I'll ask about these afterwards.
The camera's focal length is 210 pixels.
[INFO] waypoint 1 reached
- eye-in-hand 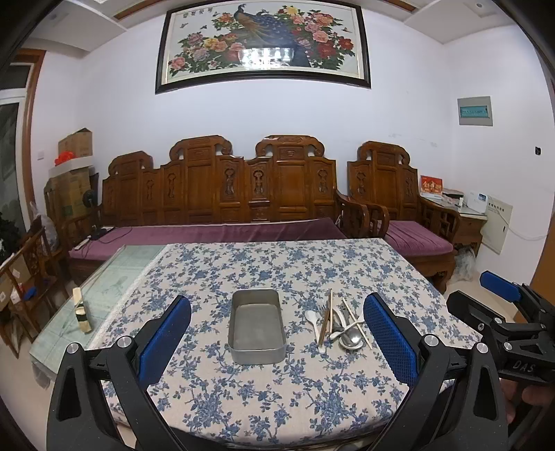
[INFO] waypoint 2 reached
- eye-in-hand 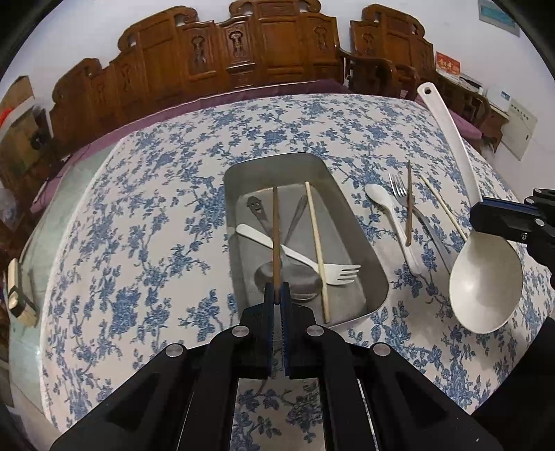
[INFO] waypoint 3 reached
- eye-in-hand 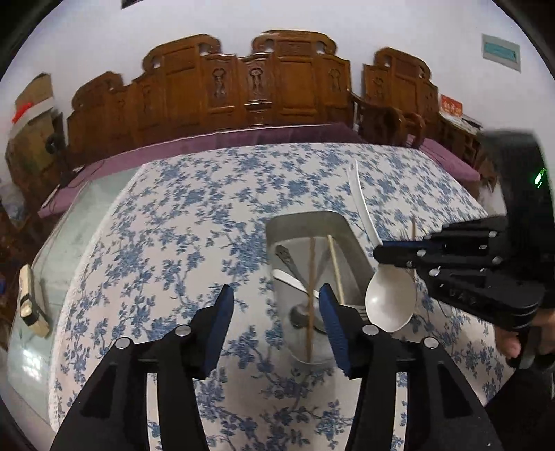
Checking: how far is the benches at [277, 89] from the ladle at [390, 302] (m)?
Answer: 1.281 meters
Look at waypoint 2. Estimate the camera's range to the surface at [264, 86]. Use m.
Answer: 0.979 meters
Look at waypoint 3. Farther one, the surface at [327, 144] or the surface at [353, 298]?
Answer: the surface at [327, 144]
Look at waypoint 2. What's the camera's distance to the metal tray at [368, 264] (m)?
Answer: 0.194 meters
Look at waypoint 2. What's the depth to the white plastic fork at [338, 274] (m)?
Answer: 0.210 meters
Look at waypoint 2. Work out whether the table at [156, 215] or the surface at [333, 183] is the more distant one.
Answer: the table at [156, 215]
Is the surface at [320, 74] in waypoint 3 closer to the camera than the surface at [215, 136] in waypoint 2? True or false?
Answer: false
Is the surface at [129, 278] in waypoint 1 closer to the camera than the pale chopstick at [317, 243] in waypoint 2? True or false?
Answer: false
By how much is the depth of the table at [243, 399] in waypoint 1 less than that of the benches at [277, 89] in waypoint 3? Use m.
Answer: 0.735 meters
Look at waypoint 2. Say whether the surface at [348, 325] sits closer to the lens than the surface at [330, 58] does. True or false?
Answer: true
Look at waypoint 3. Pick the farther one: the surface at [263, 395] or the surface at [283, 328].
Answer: the surface at [283, 328]
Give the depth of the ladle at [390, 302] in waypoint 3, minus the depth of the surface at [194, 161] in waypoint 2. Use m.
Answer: -0.195 meters
